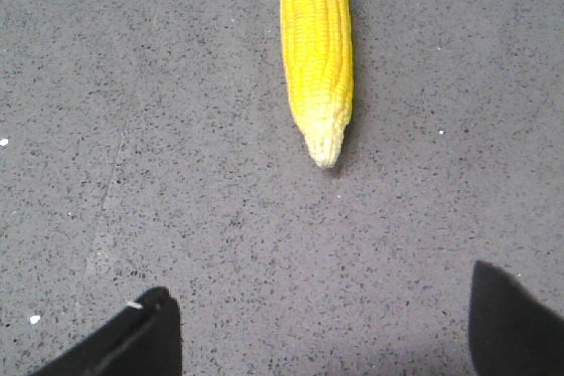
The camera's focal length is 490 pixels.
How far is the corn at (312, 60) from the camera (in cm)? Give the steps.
Physical size ≈ 4.5 cm
Endpoints: (283, 63), (352, 58)
Apparent size = √((352 - 283)² + (63 - 58)²) = 69 px
Depth = focal length · physical size / apparent size = 490 · 4.5 / 69 = 32.0 cm
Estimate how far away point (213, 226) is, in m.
0.30
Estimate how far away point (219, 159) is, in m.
0.33
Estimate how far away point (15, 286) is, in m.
0.28
